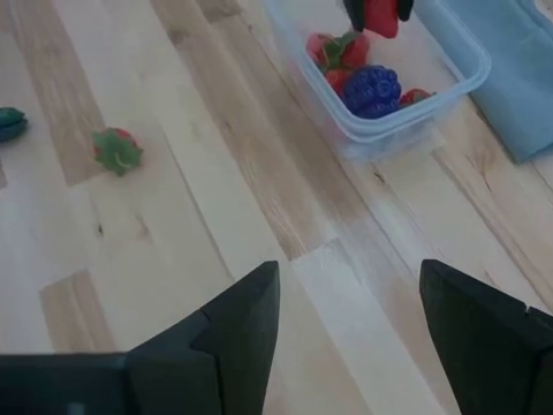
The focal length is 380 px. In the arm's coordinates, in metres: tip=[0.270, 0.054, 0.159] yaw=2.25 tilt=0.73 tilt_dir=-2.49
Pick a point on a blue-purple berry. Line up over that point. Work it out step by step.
Blue-purple berry: at (372, 91)
Where the gripper would land: (325, 322)
Gap right in the image ≈ 0.037 m
Gap up in the image ≈ 0.173 m
Image right, in the arm's axes = (cos(yaw), sin(yaw)) = (cos(2.25), sin(2.25)) = (-0.628, 0.778)
Image up, in the arm's axes = (-sin(yaw), cos(yaw)) = (-0.778, -0.628)
Move = gap right × image right + gap up × image up = 0.037 × (-0.628, 0.778) + 0.173 × (-0.778, -0.628) = (-0.158, -0.080) m
Goal = tip + move = (0.270, 0.054) + (-0.158, -0.080) = (0.112, -0.026) m
Distance to move = √((-0.158)² + (-0.080)²) = 0.177 m
Lined up before the move (within 0.02 m)? 0.177 ≥ 0.02, so no
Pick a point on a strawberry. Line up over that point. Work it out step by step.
Strawberry: at (381, 21)
Where the gripper would land: (325, 322)
Gap right in the image ≈ 0.038 m
Gap up in the image ≈ 0.200 m
Image right, in the arm's axes = (cos(yaw), sin(yaw)) = (cos(2.25), sin(2.25)) = (-0.628, 0.778)
Image up, in the arm's axes = (-sin(yaw), cos(yaw)) = (-0.778, -0.628)
Move = gap right × image right + gap up × image up = 0.038 × (-0.628, 0.778) + 0.200 × (-0.778, -0.628) = (-0.179, -0.096) m
Goal = tip + move = (0.270, 0.054) + (-0.179, -0.096) = (0.091, -0.042) m
Distance to move = √((-0.179)² + (-0.096)²) = 0.203 m
Lined up before the move (within 0.02 m)? 0.203 ≥ 0.02, so no
